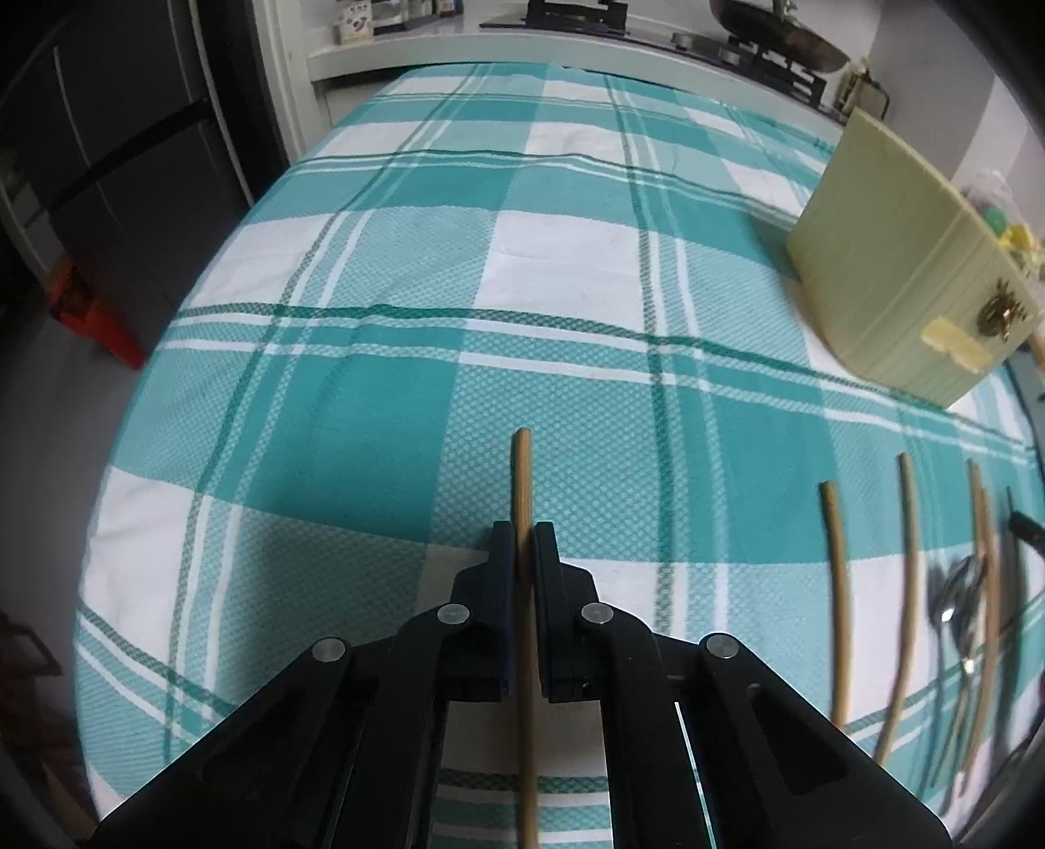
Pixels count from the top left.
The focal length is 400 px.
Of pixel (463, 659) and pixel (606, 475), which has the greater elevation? Pixel (463, 659).
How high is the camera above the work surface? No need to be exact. 129 millimeters.
